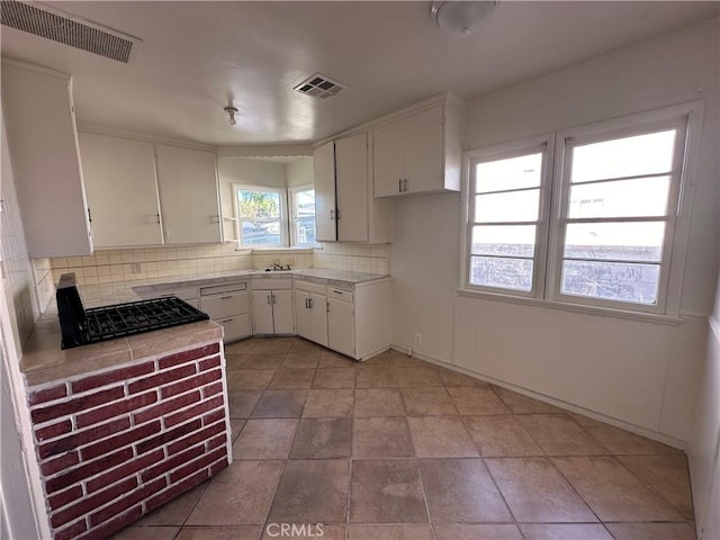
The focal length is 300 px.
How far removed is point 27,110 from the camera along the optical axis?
1.85 m

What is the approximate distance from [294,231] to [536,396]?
3.70 m

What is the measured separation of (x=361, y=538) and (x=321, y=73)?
8.52ft

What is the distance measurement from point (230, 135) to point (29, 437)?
2.95 metres

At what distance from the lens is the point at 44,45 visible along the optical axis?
1.67m

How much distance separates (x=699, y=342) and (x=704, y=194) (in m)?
0.83

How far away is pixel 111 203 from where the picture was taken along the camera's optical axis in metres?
2.98

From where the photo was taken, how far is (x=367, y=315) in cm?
313

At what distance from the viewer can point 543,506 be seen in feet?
4.84

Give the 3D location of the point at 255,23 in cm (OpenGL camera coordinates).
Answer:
(-52, 124, -151)

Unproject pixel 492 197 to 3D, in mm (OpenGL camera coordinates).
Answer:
(1108, 608, -2520)

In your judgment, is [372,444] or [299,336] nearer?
[372,444]

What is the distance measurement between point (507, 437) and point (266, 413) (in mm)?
1699

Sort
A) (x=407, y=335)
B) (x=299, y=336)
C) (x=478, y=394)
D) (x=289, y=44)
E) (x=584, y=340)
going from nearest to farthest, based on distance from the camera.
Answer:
(x=289, y=44) < (x=584, y=340) < (x=478, y=394) < (x=407, y=335) < (x=299, y=336)

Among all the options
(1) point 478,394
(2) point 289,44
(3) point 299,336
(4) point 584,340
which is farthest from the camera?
(3) point 299,336

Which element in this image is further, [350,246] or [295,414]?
[350,246]

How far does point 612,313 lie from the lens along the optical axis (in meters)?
1.97

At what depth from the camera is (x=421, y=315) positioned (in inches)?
121

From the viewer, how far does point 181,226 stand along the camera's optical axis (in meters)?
3.40

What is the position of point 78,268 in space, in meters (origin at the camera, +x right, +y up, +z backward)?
(-2.84, 0.02, -3.03)

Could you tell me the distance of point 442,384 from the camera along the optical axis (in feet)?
8.67

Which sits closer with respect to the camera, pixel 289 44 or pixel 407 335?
pixel 289 44

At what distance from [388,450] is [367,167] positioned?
244cm
